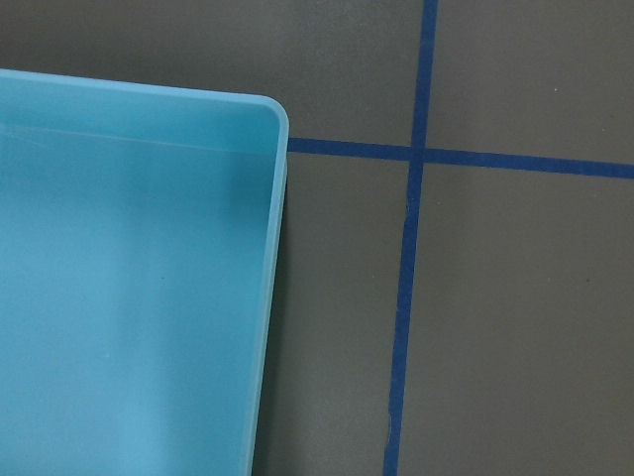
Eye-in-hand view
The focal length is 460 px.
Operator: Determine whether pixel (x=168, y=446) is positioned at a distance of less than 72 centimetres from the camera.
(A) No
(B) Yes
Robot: B
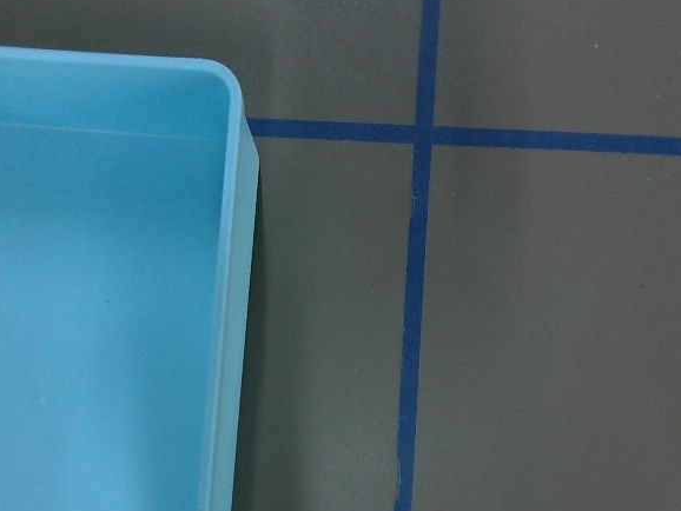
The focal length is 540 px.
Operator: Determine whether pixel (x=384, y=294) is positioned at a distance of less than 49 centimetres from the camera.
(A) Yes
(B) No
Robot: A
